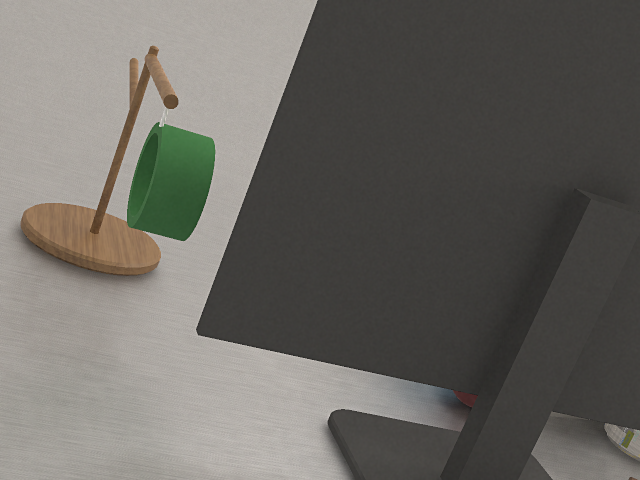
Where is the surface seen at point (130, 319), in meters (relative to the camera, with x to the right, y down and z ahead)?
(-0.177, 0.074, 0.964)

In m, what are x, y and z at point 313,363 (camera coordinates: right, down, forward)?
(-0.006, 0.122, 1.025)

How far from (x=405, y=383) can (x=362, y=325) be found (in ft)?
0.93

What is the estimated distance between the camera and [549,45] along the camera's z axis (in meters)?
0.75

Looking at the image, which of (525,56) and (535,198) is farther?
(535,198)

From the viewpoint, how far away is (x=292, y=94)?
711mm

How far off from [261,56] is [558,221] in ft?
6.91

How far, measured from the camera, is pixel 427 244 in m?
0.79

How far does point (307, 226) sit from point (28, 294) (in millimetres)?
317

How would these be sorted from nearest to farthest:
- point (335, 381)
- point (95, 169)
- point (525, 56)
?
point (525, 56)
point (335, 381)
point (95, 169)

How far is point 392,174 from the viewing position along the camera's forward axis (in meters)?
0.76

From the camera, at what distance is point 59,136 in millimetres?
1426

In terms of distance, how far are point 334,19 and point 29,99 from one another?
95.9 centimetres

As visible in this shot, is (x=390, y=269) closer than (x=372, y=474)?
Yes

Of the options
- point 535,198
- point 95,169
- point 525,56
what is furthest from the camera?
point 95,169

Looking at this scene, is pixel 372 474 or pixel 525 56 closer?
pixel 525 56

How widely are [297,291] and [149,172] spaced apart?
0.787 feet

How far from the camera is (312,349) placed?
795 millimetres

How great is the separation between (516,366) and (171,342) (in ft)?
1.05

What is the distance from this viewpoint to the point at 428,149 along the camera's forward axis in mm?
756

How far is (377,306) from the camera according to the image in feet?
2.61

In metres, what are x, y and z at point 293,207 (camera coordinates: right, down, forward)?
(-0.019, -0.023, 0.744)

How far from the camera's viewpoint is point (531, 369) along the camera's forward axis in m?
0.83
